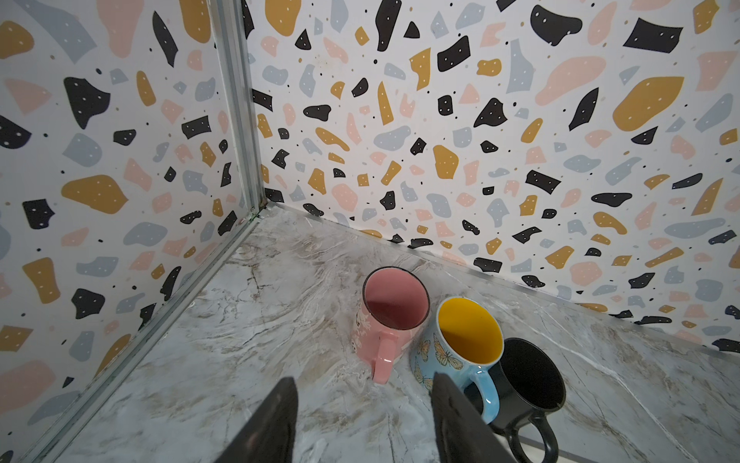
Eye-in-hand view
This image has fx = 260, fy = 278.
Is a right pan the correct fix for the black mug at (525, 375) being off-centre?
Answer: Yes
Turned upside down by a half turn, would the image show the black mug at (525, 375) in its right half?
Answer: No
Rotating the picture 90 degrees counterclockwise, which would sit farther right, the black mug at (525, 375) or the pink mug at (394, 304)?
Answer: The black mug
